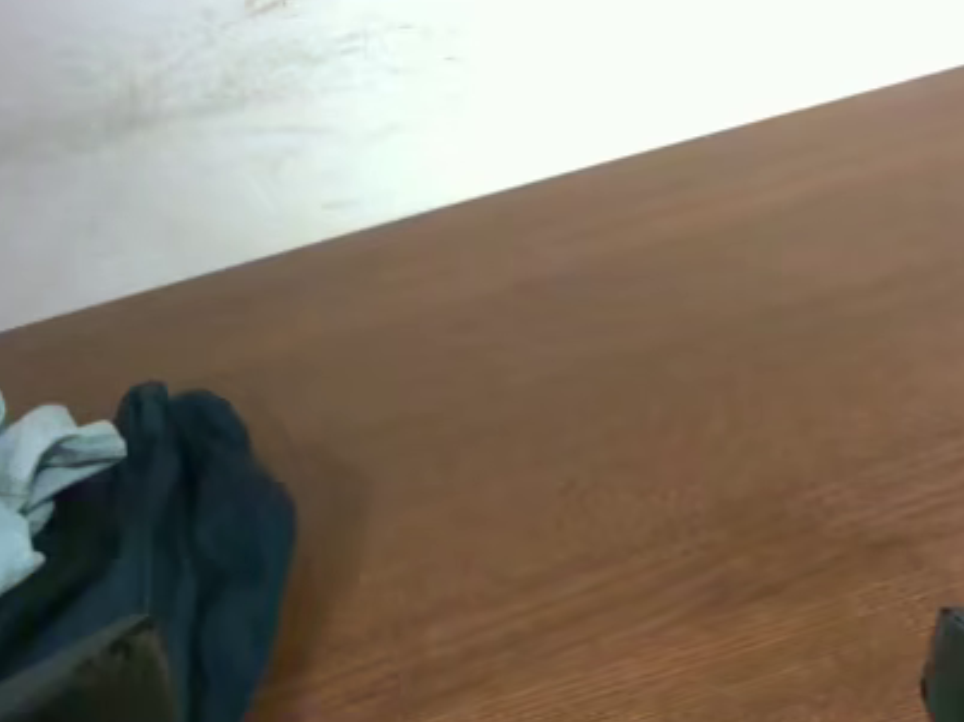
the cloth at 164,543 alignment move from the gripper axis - left by 15.3 cm and down by 12.0 cm
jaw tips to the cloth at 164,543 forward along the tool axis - 17.4 cm
